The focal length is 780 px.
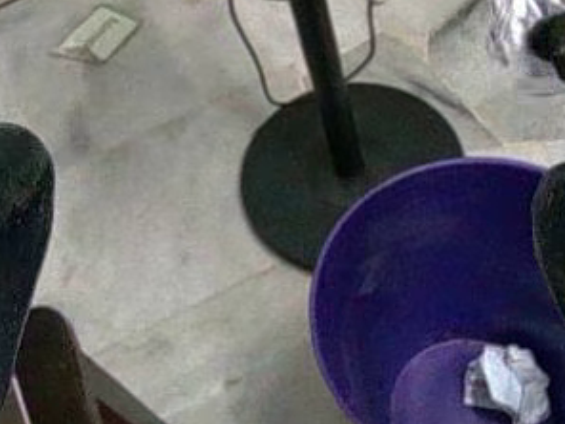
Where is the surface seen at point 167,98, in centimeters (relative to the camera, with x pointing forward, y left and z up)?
(111.4, 16.9, 16.5)

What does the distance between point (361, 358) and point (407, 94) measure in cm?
40.5

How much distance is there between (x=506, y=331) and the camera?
0.836 metres

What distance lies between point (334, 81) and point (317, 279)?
0.928 feet

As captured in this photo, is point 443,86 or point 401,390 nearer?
point 401,390

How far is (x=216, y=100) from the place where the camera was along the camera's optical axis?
3.605 feet

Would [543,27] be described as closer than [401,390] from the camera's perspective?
Yes

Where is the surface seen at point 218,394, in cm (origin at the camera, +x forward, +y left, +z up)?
(90.1, 7.4, -20.6)

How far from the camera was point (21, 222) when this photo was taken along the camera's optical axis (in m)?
0.089

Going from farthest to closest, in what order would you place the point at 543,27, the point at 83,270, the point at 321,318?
the point at 83,270, the point at 321,318, the point at 543,27

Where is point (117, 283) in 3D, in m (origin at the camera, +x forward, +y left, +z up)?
(0.982, 0.209, -0.090)

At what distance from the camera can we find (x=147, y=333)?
946 millimetres

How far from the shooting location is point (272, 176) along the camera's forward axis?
3.243 ft

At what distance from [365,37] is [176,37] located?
0.291 metres

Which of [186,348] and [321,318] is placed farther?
[186,348]

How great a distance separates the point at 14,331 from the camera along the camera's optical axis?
92 mm

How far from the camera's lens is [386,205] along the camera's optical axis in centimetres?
68.7

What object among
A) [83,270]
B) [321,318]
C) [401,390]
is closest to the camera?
[321,318]

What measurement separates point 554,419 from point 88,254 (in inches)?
22.82

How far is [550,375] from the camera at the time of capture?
815 mm

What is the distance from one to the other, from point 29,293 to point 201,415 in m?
0.828

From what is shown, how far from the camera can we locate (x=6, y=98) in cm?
116.3

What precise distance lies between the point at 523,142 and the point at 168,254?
47.2 centimetres
